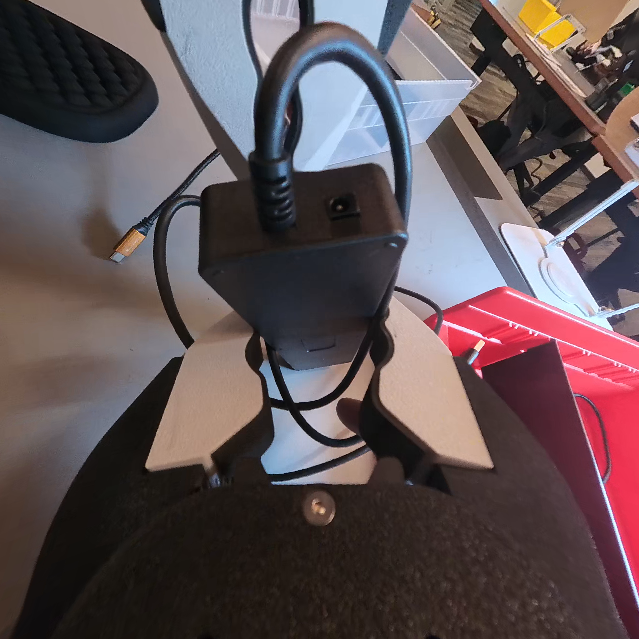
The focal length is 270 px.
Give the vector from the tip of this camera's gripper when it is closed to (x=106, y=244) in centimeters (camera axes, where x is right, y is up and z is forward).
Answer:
(-15.9, 4.8, 5.7)

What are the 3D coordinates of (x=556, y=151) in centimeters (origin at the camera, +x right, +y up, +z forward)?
(257.9, 182.2, 291.6)

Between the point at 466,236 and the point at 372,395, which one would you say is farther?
the point at 466,236

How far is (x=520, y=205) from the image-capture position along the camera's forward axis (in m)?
0.517

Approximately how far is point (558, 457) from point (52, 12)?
0.620 metres

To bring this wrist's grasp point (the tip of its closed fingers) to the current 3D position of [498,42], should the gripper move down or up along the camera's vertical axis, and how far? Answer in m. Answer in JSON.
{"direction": "up", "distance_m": 1.622}

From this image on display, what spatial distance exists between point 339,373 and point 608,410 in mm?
339

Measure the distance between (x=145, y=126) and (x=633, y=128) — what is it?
0.558m

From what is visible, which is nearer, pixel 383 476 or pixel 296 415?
pixel 383 476

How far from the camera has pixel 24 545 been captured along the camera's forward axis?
5.11 inches

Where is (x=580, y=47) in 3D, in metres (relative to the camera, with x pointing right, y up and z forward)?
(1.407, 1.463, 1.443)

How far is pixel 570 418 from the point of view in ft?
0.662

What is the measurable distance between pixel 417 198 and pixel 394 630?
437mm

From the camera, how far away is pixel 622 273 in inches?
61.28

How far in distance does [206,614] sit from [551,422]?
268mm

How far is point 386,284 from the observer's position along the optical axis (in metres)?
0.077

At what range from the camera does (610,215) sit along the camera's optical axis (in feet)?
3.963

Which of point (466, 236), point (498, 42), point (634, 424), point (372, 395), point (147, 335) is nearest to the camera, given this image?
point (372, 395)

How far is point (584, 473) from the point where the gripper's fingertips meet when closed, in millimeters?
221

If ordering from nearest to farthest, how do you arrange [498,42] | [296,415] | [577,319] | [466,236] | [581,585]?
[581,585], [296,415], [577,319], [466,236], [498,42]

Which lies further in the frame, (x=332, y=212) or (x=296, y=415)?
(x=296, y=415)

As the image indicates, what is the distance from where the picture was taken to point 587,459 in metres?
0.187

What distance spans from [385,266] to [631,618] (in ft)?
0.836

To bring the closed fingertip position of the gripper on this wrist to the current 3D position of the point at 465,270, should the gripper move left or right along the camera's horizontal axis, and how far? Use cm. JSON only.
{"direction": "right", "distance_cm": 19.7}

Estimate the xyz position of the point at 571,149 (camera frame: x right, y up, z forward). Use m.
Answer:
(1.577, 1.066, 1.679)

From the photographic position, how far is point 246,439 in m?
0.068

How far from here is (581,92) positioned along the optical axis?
4.301ft
